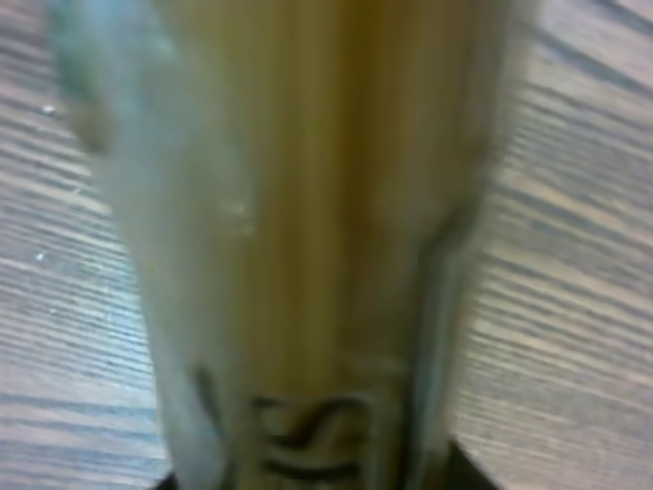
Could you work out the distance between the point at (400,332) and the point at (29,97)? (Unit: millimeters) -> approx. 99 millimeters
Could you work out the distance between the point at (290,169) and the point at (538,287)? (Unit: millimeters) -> approx. 69 millimeters
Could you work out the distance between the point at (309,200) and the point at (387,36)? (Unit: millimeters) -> approx. 34 millimeters
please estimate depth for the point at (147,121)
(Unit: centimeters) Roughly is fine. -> approx. 9 centimeters
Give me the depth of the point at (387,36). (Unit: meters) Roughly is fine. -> approx. 0.08 meters
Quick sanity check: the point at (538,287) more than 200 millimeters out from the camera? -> no
